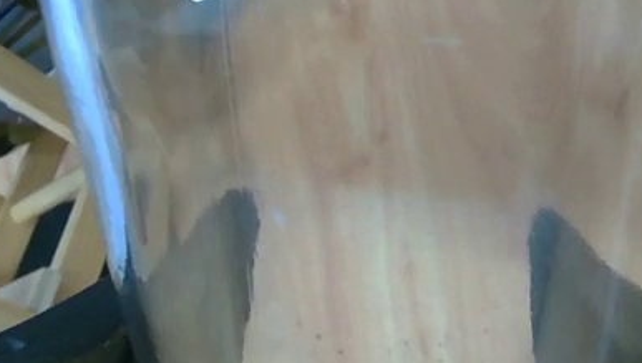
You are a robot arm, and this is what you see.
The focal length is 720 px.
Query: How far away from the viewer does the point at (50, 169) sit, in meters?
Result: Around 0.454 m
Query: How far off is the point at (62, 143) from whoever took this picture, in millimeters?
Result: Around 461 mm
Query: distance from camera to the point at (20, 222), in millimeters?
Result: Around 441 mm
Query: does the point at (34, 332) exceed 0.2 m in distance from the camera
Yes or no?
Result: No
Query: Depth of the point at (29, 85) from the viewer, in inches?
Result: Around 13.5 in
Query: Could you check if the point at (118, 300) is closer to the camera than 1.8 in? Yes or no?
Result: No
